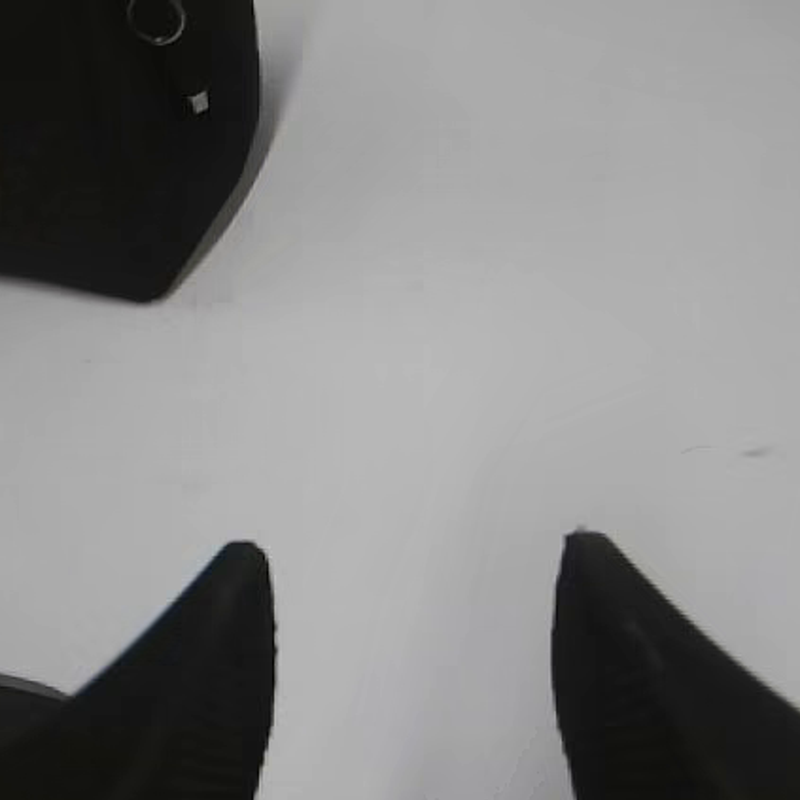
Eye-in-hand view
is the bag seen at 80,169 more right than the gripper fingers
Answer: no
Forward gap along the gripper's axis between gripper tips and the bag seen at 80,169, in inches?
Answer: 11.2 inches
